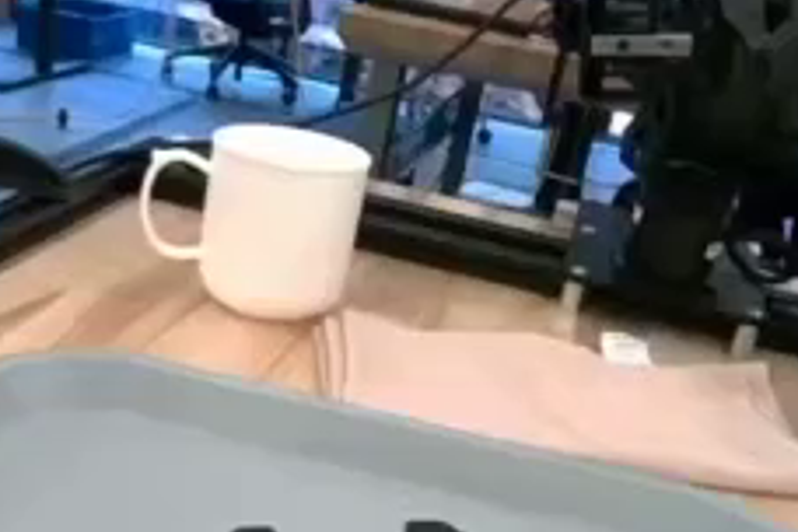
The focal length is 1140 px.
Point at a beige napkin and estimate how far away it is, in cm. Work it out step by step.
Position in the image: (680, 421)
Endpoints: (319, 373), (788, 431)
Size in pixels = sqrt((788 - 319)^2 + (431 - 373)^2) = 473 px
Physical size ≈ 24.8 cm
Depth = focal length * physical size / size in pixels = 1140 * 24.8 / 473 = 59.8 cm
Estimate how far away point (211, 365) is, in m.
0.569
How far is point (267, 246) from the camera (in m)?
0.603
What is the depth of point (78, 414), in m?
0.495
